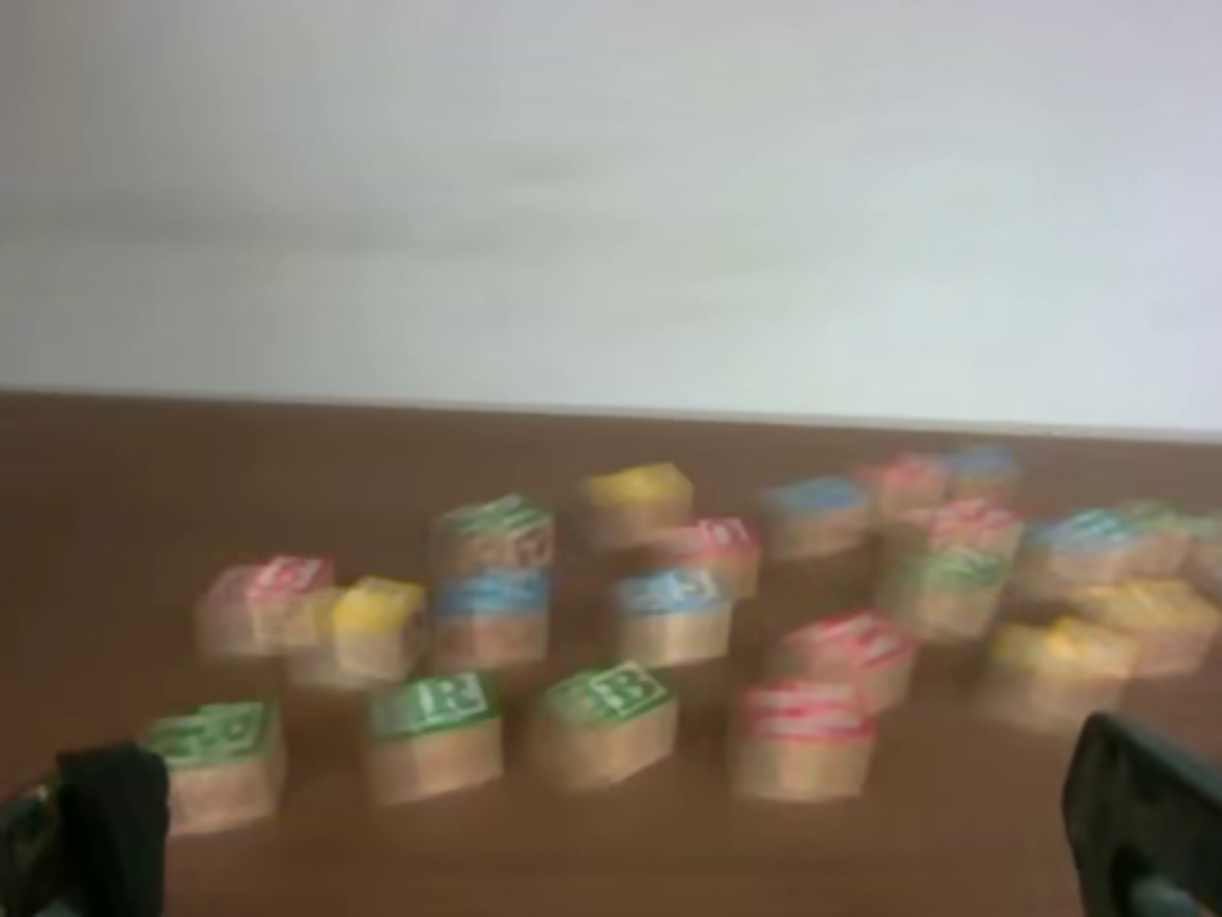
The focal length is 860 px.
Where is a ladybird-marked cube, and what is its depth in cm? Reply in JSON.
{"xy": [438, 714], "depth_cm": 32.1}
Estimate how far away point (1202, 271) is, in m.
0.578
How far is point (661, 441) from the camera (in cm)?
58.5
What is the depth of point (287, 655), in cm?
38.1
